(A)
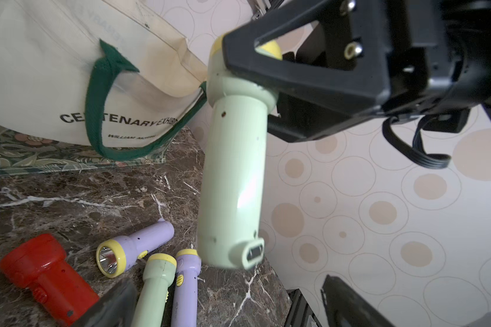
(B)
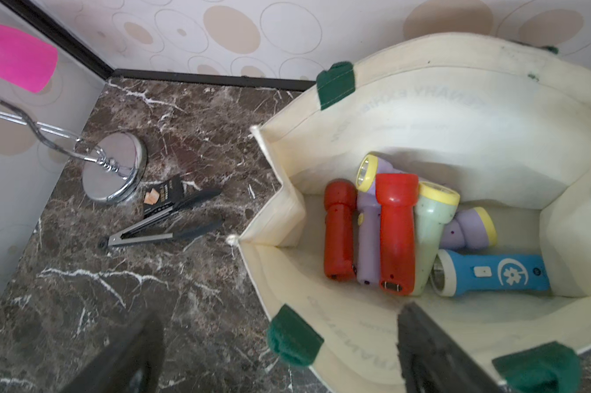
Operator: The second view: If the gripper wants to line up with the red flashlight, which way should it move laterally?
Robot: Right
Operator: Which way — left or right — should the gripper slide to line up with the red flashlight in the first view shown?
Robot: Left
